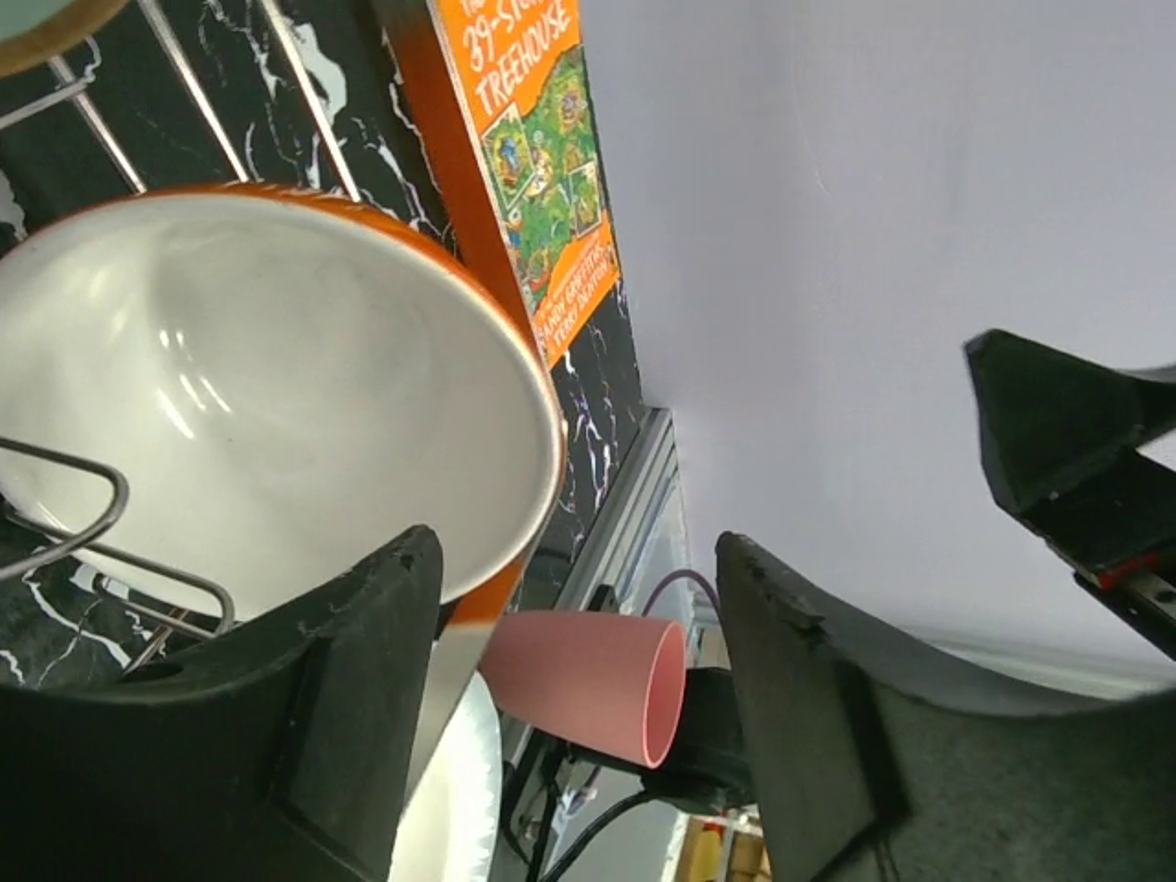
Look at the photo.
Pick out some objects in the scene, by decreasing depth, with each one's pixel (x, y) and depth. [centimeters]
orange book: [497, 90]; 33.5 cm
white plate: [447, 831]; 33.3 cm
metal dish rack: [72, 89]; 18.4 cm

